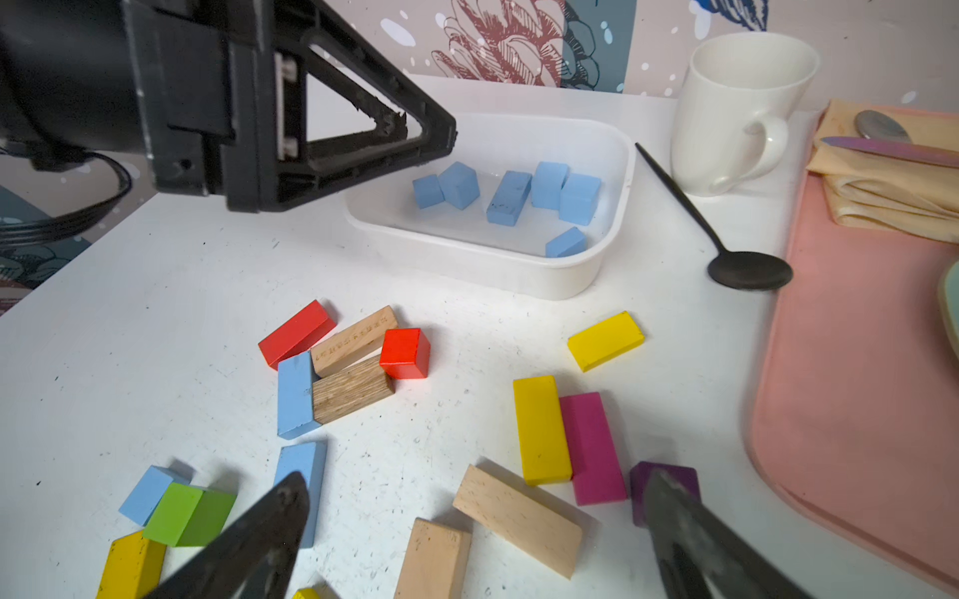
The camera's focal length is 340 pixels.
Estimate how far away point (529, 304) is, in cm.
29.2
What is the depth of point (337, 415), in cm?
26.0
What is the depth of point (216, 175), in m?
0.108
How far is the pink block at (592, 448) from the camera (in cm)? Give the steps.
Physical size ≈ 2.8 cm
Edges: (569, 453), (613, 444)
Size in pixels = sqrt((613 - 569)^2 + (453 - 444)^2) = 45 px
Depth = focal length * physical size / size in pixels = 340 * 2.8 / 45 = 21.2 cm
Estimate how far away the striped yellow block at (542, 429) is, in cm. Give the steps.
Physical size ≈ 2.8 cm
Edges: (518, 433), (564, 427)
Size in pixels = sqrt((564 - 518)^2 + (433 - 427)^2) = 46 px
Depth = focal length * physical size / size in pixels = 340 * 2.8 / 46 = 20.7 cm
